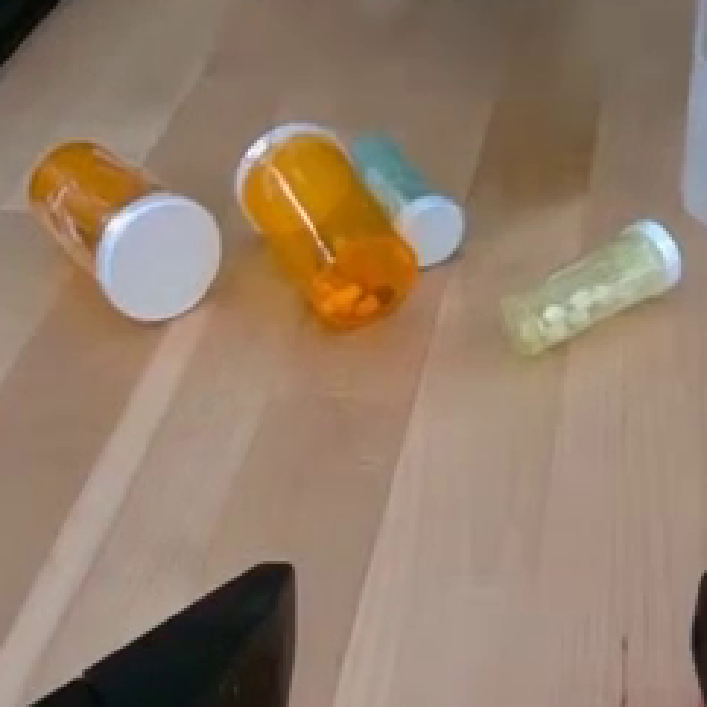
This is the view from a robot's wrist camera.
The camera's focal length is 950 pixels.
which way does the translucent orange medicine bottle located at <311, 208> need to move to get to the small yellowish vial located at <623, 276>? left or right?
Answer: right
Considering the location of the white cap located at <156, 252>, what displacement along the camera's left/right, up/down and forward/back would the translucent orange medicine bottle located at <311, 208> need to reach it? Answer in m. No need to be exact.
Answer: left 0.05m, down 0.02m, back 0.01m
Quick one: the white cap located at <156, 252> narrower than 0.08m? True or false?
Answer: true
